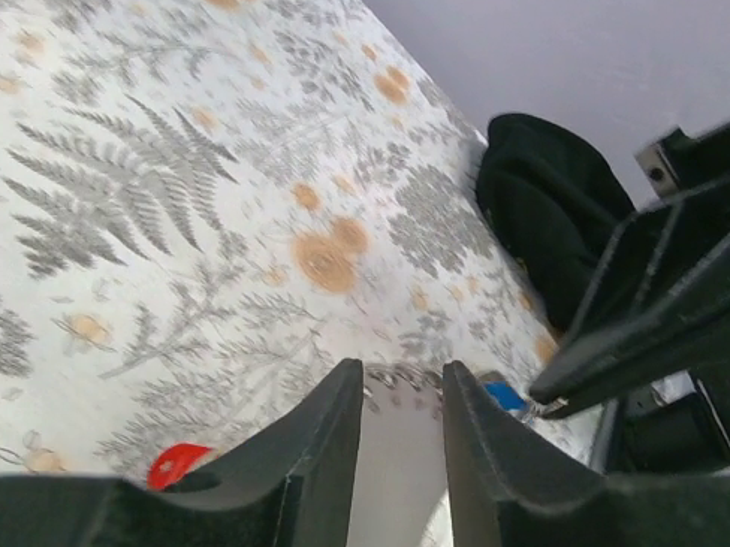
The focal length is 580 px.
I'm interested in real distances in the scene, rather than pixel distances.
The segment joining the spot at (x=492, y=201) and the spot at (x=705, y=12) has a length of 308 millimetres.
The camera sees the spot at (x=596, y=35) at a depth of 629 millimetres.
Looking at the spot at (x=356, y=395) and the spot at (x=705, y=12), the one further back is the spot at (x=705, y=12).
Comparing the spot at (x=492, y=201) and the spot at (x=211, y=68), the more distant object is the spot at (x=492, y=201).
